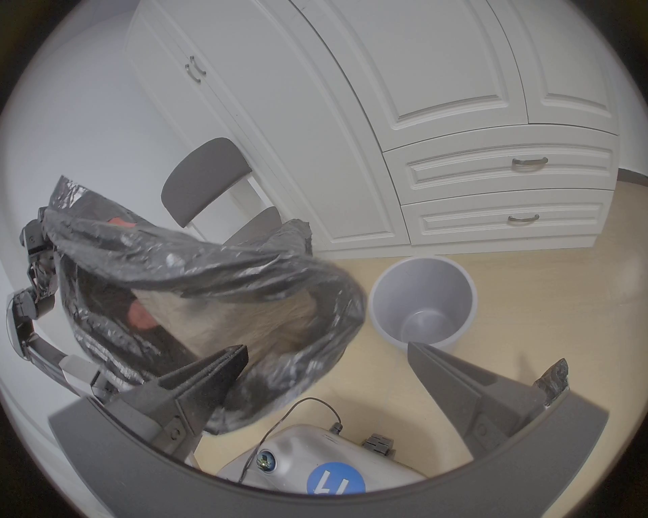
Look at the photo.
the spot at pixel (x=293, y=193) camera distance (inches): 26.4
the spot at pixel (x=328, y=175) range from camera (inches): 21.6
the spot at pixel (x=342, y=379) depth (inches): 19.9
